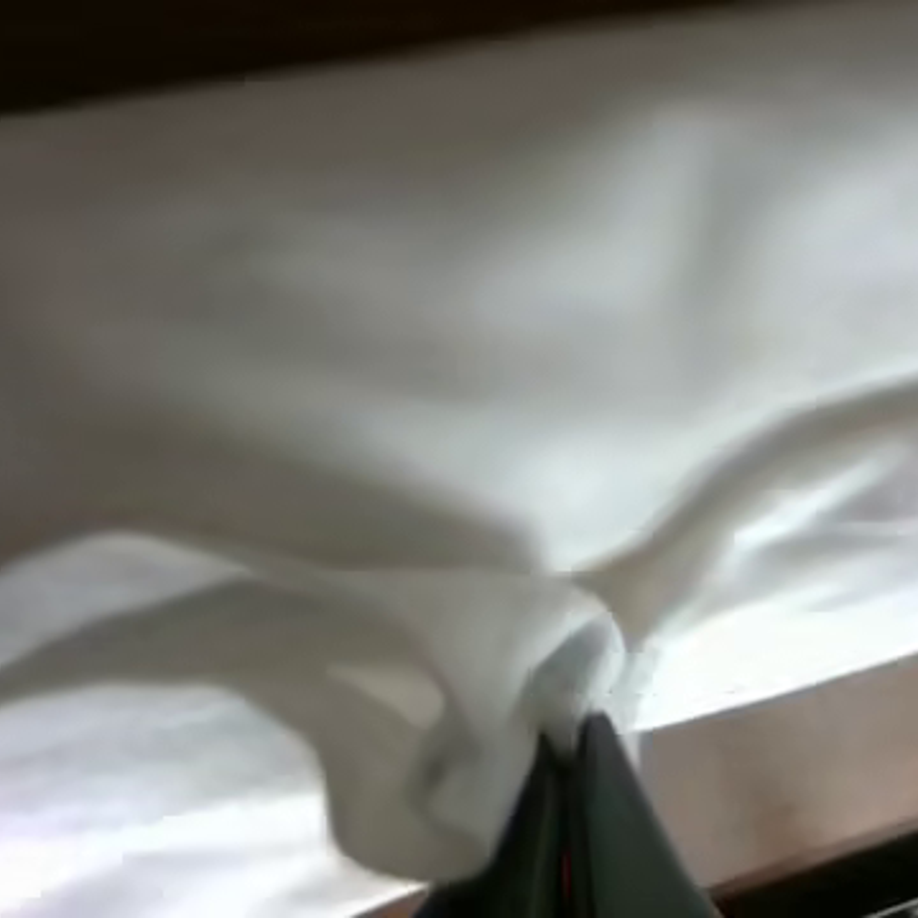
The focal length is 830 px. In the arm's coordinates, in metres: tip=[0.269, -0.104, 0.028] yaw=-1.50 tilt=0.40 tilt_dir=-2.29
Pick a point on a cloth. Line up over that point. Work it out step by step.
Cloth: pixel (381, 411)
Spot straight below the gripper: (487, 496)
Gap right in the picture ≈ -0.013 m
Gap up in the picture ≈ 0.016 m
Picture right, in the arm's axes = (cos(yaw), sin(yaw)) = (cos(-1.50), sin(-1.50)) = (0.071, -0.997)
Picture up, in the arm's axes = (-sin(yaw), cos(yaw)) = (0.997, 0.071)
Move = gap right × picture right + gap up × picture up = -0.013 × (0.071, -0.997) + 0.016 × (0.997, 0.071) = (0.015, 0.014) m
Goal = tip + move = (0.269, -0.104) + (0.015, 0.014) = (0.284, -0.090) m
Length of the move = √(0.015² + 0.014²) = 0.021 m
Already lined up (within 0.02 m)? 0.021 ≥ 0.02, so no
